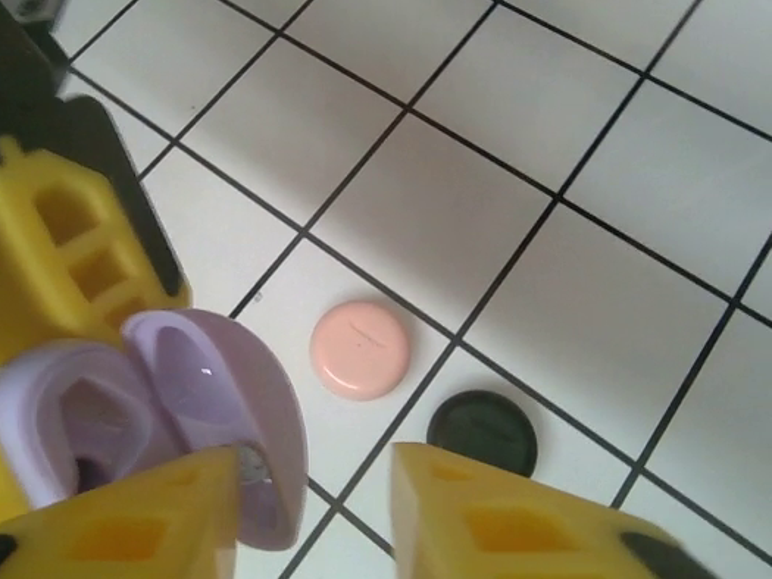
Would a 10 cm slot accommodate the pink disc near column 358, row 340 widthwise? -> yes
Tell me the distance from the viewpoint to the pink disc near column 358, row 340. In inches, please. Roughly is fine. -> about 11 in
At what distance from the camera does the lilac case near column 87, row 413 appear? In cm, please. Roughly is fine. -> about 9 cm
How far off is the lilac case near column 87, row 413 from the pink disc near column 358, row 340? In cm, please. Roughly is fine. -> about 20 cm
